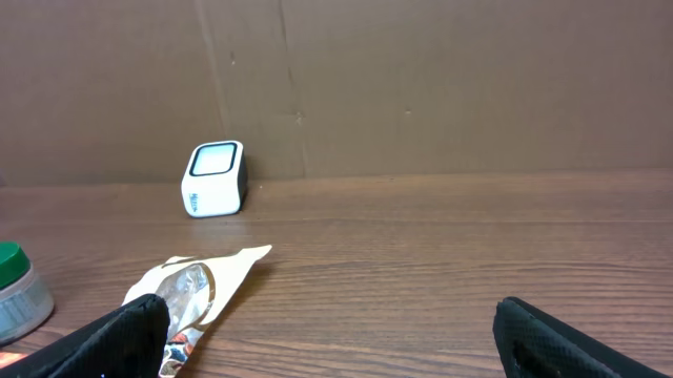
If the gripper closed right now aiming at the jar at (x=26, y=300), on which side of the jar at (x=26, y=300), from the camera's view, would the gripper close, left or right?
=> right
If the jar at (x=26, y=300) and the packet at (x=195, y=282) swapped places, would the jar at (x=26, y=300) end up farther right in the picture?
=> yes
